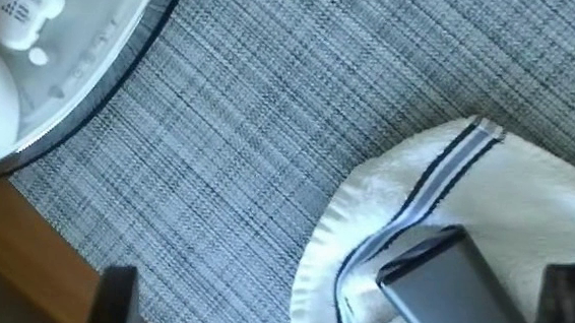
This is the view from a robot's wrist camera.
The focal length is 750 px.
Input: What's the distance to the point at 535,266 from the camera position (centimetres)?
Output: about 39.3 centimetres
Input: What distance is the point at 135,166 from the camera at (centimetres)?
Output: about 47.4 centimetres
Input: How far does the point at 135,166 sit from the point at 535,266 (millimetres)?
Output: about 242 millimetres
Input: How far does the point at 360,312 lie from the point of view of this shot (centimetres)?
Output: about 42.2 centimetres
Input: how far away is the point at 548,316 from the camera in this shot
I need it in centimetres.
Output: about 16.3 centimetres
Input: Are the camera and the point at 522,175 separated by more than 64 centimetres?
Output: no
